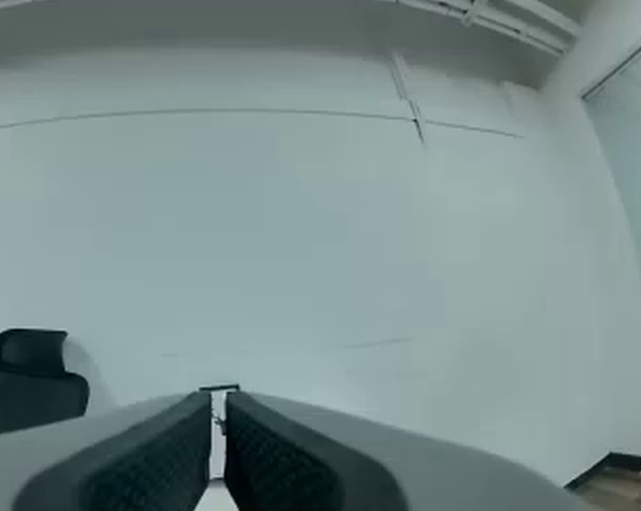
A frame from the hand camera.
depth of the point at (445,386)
1.4 m.

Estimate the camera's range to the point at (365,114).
1.6 m.

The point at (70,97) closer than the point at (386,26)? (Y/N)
Y.

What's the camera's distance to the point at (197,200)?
1.2 m.

